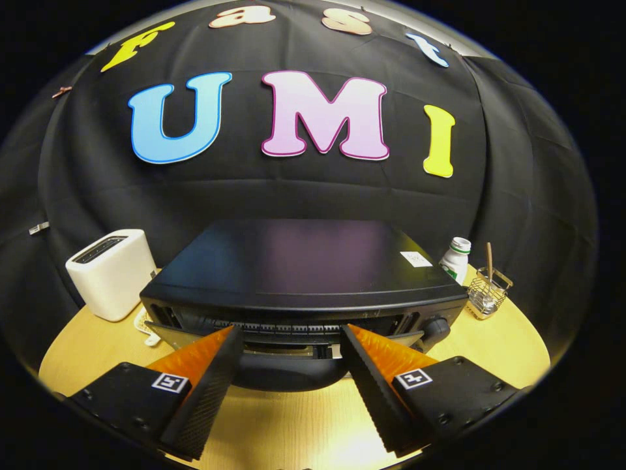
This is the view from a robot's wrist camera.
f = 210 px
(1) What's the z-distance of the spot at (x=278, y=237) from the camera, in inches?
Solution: 11.2 in.
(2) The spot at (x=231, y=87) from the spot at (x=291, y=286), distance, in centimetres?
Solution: 58.9 cm.
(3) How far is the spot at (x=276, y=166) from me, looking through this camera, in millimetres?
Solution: 528 mm.
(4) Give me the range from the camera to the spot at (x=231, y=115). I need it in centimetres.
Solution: 44.5 cm.
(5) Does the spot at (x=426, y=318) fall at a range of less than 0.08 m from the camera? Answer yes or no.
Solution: No.
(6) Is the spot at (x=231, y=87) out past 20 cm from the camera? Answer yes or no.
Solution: Yes.
